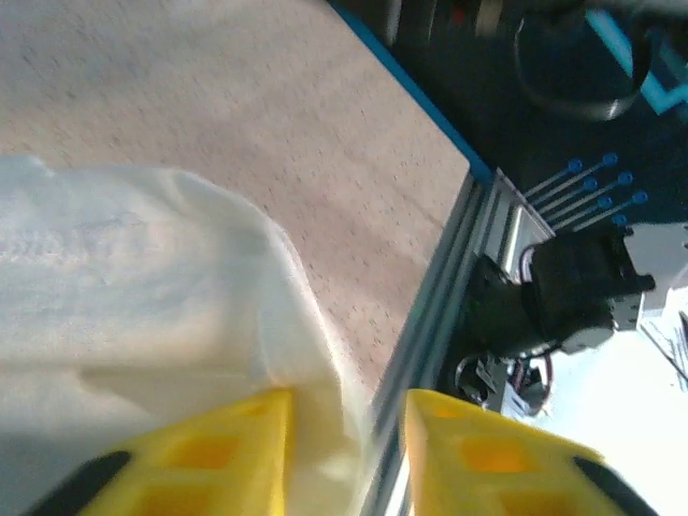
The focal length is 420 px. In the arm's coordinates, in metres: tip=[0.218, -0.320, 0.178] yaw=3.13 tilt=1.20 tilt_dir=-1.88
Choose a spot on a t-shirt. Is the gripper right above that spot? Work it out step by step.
T-shirt: pixel (141, 291)
Spot straight below the gripper: (147, 485)
Gap right in the picture ≈ -0.033 m
Gap up in the picture ≈ 0.085 m
Picture right, in the arm's axes = (cos(yaw), sin(yaw)) = (cos(3.13), sin(3.13)) = (-1.000, 0.012)
Picture up, in the arm's axes = (-sin(yaw), cos(yaw)) = (-0.012, -1.000)
Move = gap right × picture right + gap up × picture up = -0.033 × (-1.000, 0.012) + 0.085 × (-0.012, -1.000) = (0.032, -0.085) m
Target = tip + move = (0.218, -0.320) + (0.032, -0.085) = (0.250, -0.405) m
Length of the move = √(0.032² + (-0.085)²) = 0.091 m
Lined up (within 0.02 m)? 0.091 ≥ 0.02, so no
